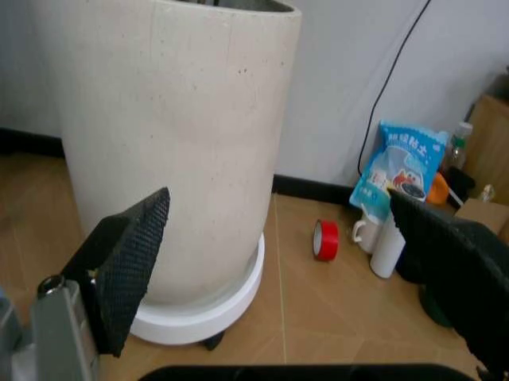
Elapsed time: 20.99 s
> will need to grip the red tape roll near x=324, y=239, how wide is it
approx. 7.6 cm
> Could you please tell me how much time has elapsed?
The elapsed time is 20.99 seconds.
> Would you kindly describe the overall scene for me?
A large, pale cylindrical container stands on a round white base in front of a plain wall. To the right, a group of smaller items rests on the brown floor, and dark gripper fingers show at the edges of the view.
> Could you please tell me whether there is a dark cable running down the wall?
Yes, there is.
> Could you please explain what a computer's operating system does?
An operating system manages the computer's hardware and lets other programs run on it.
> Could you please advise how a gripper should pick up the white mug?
Grip it gently by the handle or around its body, and keep clear of the items crowded beside it.
